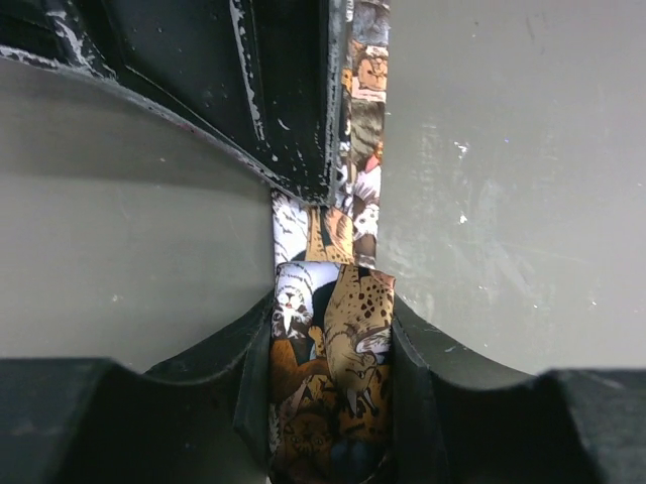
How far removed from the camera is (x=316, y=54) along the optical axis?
0.101 m

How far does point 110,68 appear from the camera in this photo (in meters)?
0.094

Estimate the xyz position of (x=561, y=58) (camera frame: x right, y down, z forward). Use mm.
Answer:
(100, -79, 168)

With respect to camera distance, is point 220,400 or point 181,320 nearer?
point 220,400

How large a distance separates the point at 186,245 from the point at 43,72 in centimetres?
8.1

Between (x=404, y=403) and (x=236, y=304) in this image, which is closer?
(x=404, y=403)

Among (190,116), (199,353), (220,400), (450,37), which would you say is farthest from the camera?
(450,37)

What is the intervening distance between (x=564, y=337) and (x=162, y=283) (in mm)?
167

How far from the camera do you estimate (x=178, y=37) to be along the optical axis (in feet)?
0.317

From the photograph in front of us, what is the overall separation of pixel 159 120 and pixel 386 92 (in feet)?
0.290

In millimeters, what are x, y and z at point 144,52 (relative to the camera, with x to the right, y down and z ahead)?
(-46, -48, 98)

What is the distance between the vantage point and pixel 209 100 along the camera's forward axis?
0.109m

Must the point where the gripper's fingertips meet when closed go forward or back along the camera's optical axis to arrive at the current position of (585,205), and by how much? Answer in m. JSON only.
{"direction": "forward", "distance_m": 0.019}

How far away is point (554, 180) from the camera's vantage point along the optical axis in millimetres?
167

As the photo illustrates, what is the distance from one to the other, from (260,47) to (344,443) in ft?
0.338

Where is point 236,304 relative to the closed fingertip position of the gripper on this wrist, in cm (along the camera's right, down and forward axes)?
(-3.6, 0.4, 0.1)

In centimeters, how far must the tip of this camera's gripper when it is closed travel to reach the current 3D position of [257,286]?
2.8

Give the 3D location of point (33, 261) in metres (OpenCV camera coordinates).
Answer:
(-0.107, 0.007, 0.142)

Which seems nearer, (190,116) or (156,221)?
(190,116)

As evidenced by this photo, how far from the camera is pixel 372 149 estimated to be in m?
0.152

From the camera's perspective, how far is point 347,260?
148 mm

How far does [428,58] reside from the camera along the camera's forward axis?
16.0 cm

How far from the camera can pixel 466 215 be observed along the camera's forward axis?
0.162 m

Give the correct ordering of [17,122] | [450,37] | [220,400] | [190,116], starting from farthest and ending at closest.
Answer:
[450,37]
[17,122]
[190,116]
[220,400]

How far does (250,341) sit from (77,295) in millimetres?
92

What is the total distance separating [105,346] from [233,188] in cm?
7.5

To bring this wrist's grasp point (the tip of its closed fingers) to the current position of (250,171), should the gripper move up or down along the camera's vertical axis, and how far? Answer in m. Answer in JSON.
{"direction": "up", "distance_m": 0.046}
